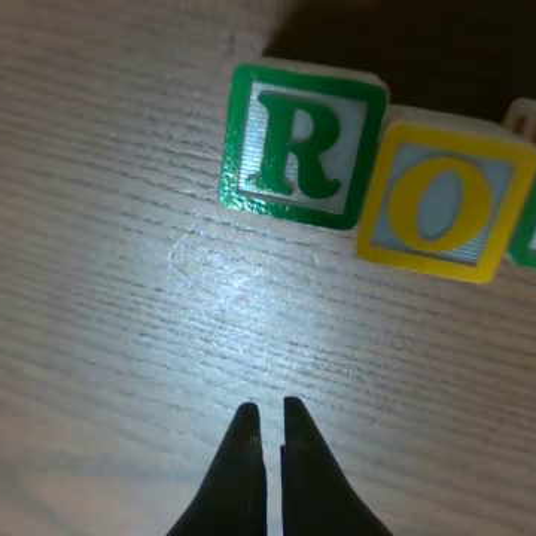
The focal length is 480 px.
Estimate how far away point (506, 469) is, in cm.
15.8
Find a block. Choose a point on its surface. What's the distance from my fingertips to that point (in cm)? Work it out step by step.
Where the fingertips would meet: at (256, 443), depth ≈ 9.5 cm
Block: at (307, 109), depth ≈ 9.2 cm
Forward = object depth − fingertip depth = 9.2 − 9.5 = -0.3 cm
Right of the fingertips ≈ 1.0 cm
Down from the fingertips ≈ -6.5 cm
Distance = √(forward² + right² + down²) = √((-0.3)² + 1.0² + (-6.5)²) = 6.6 cm
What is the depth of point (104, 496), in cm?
19.7
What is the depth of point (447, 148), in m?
0.090
